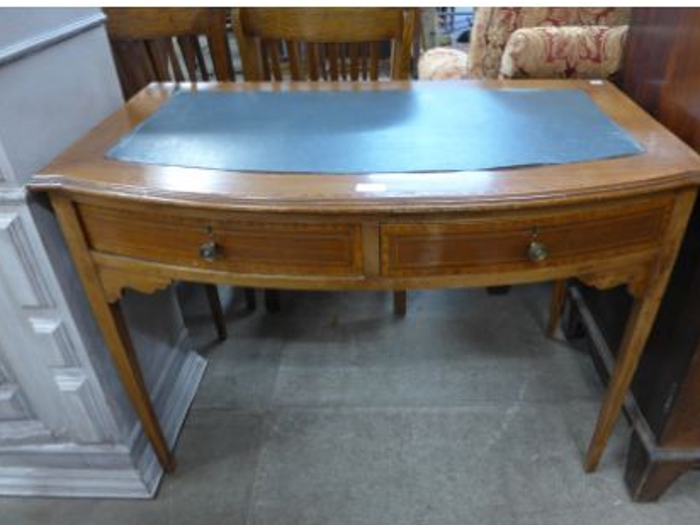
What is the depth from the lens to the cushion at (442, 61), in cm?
205.9
